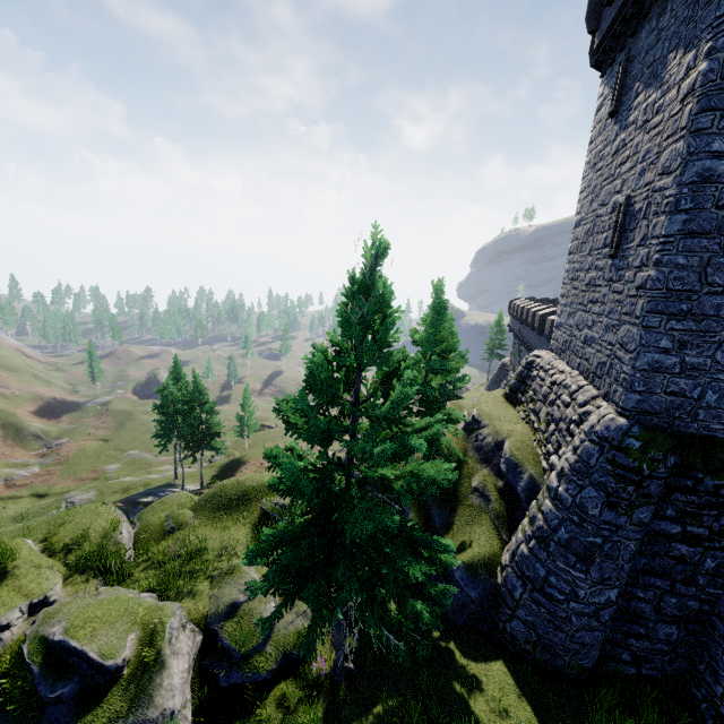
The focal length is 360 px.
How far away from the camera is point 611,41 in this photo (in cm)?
1502

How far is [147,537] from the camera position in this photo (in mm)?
17797

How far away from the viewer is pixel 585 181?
56.2 feet

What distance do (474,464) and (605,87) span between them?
17.8 meters

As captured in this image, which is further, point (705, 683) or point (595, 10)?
point (595, 10)

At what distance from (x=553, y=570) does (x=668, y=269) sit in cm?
925

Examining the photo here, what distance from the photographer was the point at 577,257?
55.5ft

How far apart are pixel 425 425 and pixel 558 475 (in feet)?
20.4

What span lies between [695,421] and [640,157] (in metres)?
8.44

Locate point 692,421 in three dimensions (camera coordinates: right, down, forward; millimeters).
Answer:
(9483, 1702, 10375)

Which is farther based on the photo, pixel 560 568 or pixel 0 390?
pixel 0 390

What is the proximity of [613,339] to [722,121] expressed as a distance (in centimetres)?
608

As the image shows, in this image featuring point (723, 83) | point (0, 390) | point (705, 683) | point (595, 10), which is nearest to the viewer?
point (723, 83)

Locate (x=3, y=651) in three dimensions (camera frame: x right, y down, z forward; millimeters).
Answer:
(-9999, 8072, 10109)

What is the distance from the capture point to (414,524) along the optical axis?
8492mm

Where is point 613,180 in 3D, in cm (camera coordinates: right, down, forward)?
(955, -689, 1373)

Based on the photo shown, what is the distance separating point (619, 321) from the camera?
11.8 m

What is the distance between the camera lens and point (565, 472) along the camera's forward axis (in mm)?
11617

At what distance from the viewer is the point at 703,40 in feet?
29.9

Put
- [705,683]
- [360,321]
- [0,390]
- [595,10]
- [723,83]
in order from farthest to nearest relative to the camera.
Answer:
[0,390] → [595,10] → [705,683] → [723,83] → [360,321]

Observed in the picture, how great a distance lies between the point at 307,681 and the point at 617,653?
9586 millimetres

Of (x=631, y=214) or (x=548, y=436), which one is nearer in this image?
(x=631, y=214)

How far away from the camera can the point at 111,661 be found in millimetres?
8969
